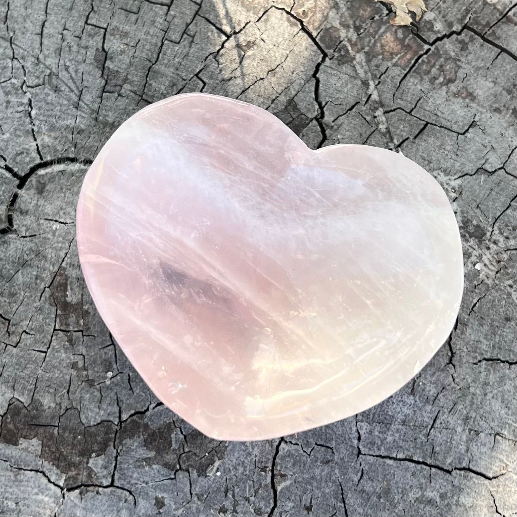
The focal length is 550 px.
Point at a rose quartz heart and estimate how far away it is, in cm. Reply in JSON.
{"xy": [265, 267], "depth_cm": 13.7}
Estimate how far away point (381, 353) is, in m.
0.14
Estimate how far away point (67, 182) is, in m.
0.15
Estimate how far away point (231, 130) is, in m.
0.14
